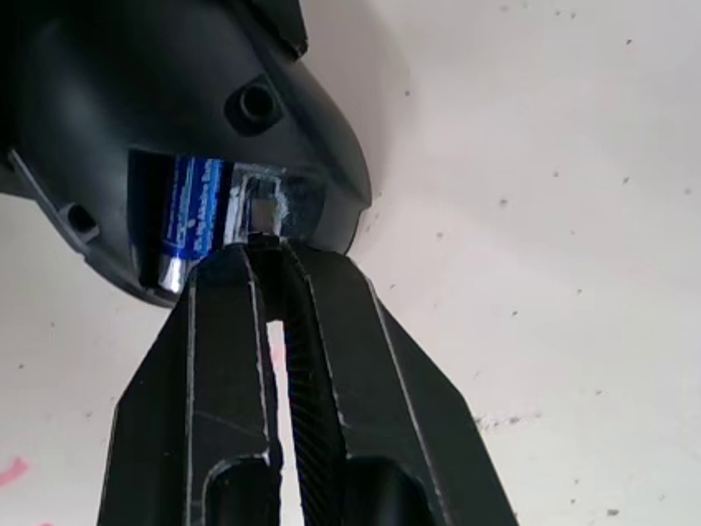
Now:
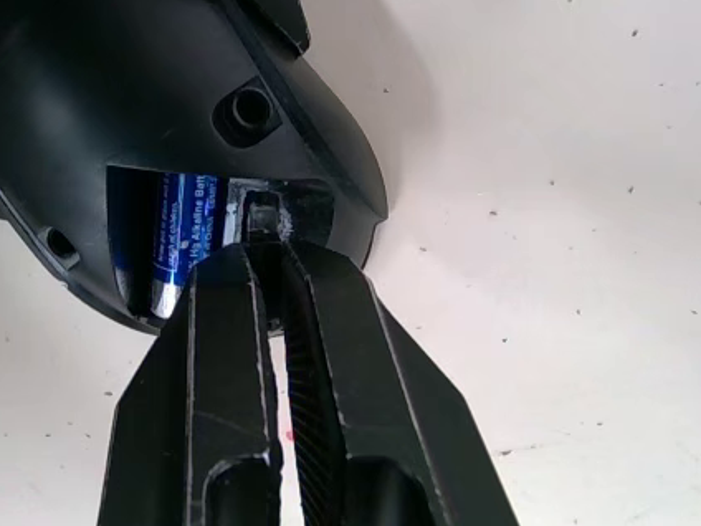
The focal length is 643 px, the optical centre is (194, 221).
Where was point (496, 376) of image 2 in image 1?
[499, 341]
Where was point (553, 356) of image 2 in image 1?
[550, 322]
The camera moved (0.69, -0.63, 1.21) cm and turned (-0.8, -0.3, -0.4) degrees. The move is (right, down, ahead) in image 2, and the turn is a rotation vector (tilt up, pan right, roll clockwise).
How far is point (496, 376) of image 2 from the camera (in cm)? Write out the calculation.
Match in image 1: (499, 341)
Lens distortion: small
Corrected for the turn = (499, 341) rotated by (0.8, 0.3, 0.4) degrees = (502, 334)
Disparity in y = 334 - 376 = -42 px
Pixels from centre = 334 - 221 = 113 px
Depth = (focal length * move down - pixels from centre * move ahead) / disparity = (643 * (-0.63) - 113 * 1.21) / (-42) = (-405.09 - 136.73) / (-42) = -541.82 / (-42) = 12.9 cm
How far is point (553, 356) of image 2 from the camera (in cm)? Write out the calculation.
Match in image 1: (550, 322)
Lens distortion: small
Corrected for the turn = (550, 322) rotated by (0.8, 0.3, 0.4) degrees = (553, 316)
Disparity in y = 316 - 356 = -40 px
Pixels from centre = 316 - 221 = 95 px
Depth = (focal length * move down - pixels from centre * move ahead) / disparity = (643 * (-0.63) - 95 * 1.21) / (-40) = (-405.09 - 114.95) / (-40) = -520.04 / (-40) = 13.0 cm
